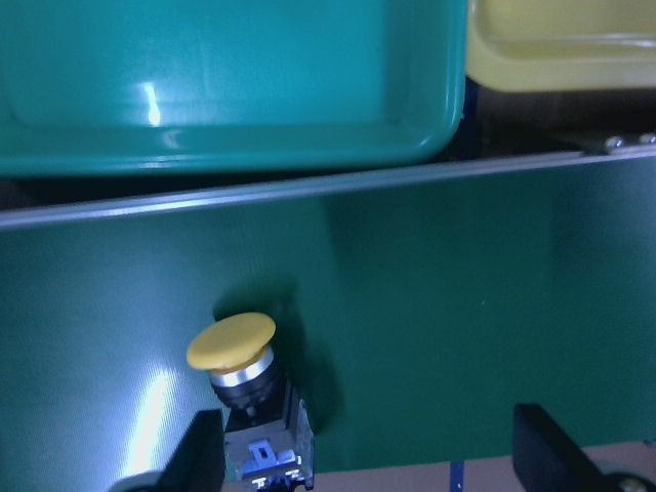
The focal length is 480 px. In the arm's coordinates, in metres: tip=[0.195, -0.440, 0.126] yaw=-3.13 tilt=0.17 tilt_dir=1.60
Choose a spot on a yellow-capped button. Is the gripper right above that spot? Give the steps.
Yellow-capped button: pixel (233, 340)
Where the gripper would land: (355, 334)
Offset right in the picture ≈ -0.050 m
Offset up in the picture ≈ 0.011 m
Picture right, in the arm's axes = (cos(yaw), sin(yaw)) = (cos(-3.13), sin(-3.13)) = (-1.000, -0.012)
Picture up, in the arm's axes = (-sin(yaw), cos(yaw)) = (0.012, -1.000)
Move = offset right × picture right + offset up × picture up = -0.050 × (-1.000, -0.012) + 0.011 × (0.012, -1.000) = (0.050, -0.010) m
Goal = tip + move = (0.195, -0.440) + (0.050, -0.010) = (0.245, -0.450) m
Length of the move = √(0.050² + (-0.010)²) = 0.051 m
Lined up (within 0.02 m)? 0.051 ≥ 0.02, so no
